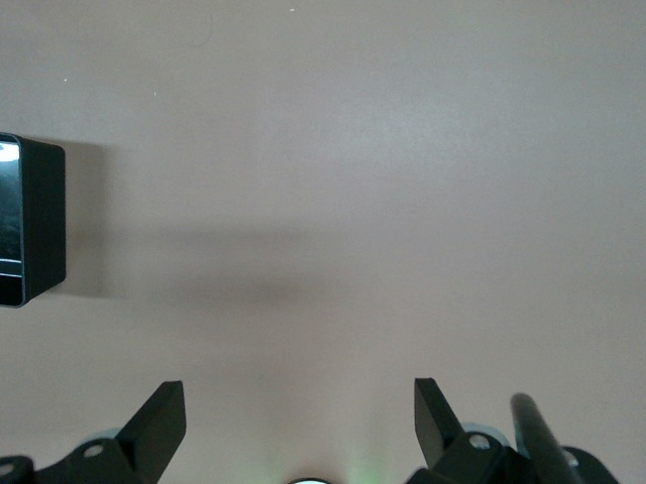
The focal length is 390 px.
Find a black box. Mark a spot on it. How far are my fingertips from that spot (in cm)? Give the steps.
Where the fingertips would meet: pixel (299, 385), depth: about 16.4 cm
Black box: pixel (32, 165), depth: about 52.9 cm
Forward = object depth - fingertip depth = 52.9 - 16.4 = 36.5 cm
Right of the fingertips: about -38.9 cm
Down from the fingertips: about -16.6 cm
Straight-line distance = sqrt(forward^2 + right^2 + down^2) = sqrt(36.5^2 + (-38.9)^2 + (-16.6)^2) = 55.9 cm
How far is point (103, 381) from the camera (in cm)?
68.6
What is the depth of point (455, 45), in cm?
57.3
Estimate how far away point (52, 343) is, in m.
0.67
